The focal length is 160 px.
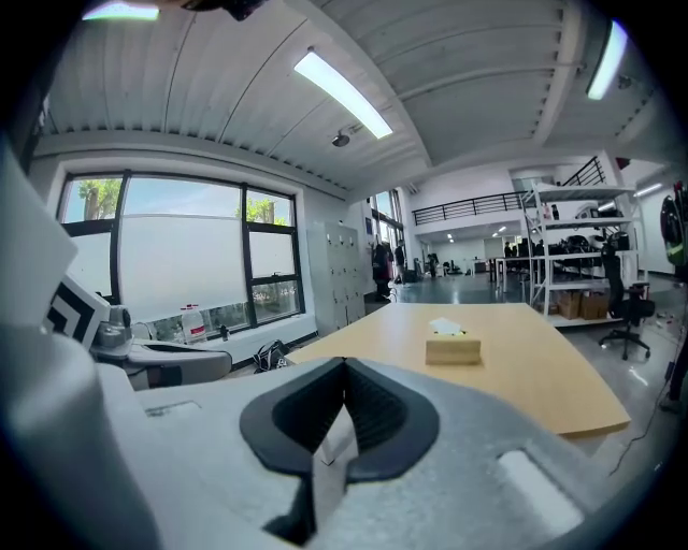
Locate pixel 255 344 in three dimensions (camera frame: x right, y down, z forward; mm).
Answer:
(-1206, 899, 1895)

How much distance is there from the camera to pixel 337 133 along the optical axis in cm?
166.0

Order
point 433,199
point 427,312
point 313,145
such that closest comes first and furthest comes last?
1. point 427,312
2. point 313,145
3. point 433,199

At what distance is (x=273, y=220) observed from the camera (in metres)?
2.419

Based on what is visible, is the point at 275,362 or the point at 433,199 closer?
the point at 275,362

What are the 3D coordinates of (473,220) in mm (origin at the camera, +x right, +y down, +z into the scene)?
(3469, -1524, 3671)

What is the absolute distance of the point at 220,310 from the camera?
1.807 m

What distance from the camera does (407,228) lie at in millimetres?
4618

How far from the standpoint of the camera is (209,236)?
167.1 cm

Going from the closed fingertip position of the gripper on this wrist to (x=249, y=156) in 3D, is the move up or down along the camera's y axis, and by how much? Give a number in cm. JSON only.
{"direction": "up", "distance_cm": 164.8}

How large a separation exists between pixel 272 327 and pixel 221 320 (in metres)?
0.700

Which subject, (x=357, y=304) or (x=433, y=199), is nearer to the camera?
(x=357, y=304)

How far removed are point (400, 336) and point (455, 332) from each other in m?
0.274

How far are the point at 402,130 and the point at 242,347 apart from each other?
346.2 cm

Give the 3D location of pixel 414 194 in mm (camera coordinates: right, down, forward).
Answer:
(2120, -2555, 4583)

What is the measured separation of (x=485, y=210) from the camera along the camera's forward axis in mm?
3418

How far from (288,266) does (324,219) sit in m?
1.078

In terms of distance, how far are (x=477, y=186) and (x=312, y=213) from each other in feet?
14.598

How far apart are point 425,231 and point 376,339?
478.6 cm

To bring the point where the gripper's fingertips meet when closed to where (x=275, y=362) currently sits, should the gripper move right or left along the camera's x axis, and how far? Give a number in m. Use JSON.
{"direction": "left", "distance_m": 0.805}

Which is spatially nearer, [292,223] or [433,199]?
[292,223]

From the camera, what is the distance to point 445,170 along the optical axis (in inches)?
85.53

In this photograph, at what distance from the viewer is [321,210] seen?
283.9cm

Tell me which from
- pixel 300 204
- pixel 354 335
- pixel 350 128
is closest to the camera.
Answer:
pixel 354 335

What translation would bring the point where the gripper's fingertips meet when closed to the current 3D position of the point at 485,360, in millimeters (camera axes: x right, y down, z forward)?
(428, 203, 266)

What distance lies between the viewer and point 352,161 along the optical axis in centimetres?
230.2

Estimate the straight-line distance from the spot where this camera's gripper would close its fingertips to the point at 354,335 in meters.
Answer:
0.676
